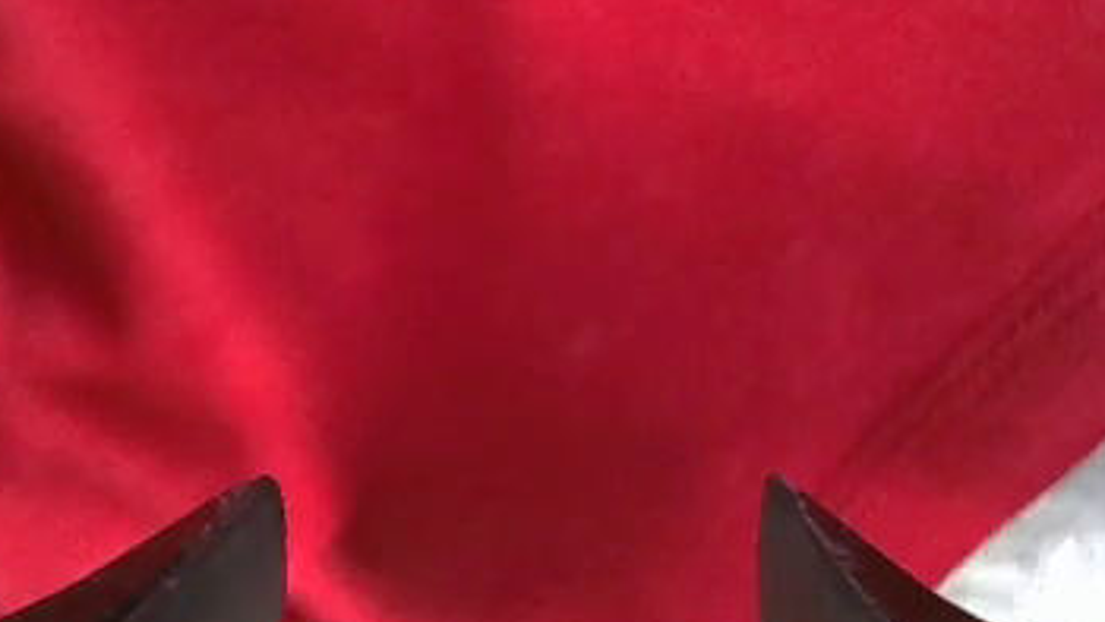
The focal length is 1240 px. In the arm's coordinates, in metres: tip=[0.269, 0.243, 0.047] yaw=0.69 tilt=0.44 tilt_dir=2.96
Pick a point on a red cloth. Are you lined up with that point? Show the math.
Red cloth: pixel (516, 83)
Where the gripper would land: (586, 385)
Error right in the picture: about -0.008 m
Error up in the picture: about 0.043 m
Picture right, in the arm's axes = (cos(yaw), sin(yaw)) = (cos(0.69), sin(0.69)) = (0.771, 0.637)
Picture up, in the arm's axes = (-sin(yaw), cos(yaw)) = (-0.637, 0.771)
Move = error right * picture right + error up * picture up = -0.008 * (0.771, 0.637) + 0.043 * (-0.637, 0.771) = (-0.034, 0.028) m
Goal = tip + move = (0.269, 0.243) + (-0.034, 0.028) = (0.235, 0.271) m
Distance to move = sqrt((-0.034)^2 + 0.028^2) = 0.044 m
Lined up (within 0.02 m)? 0.044 >= 0.02, so no
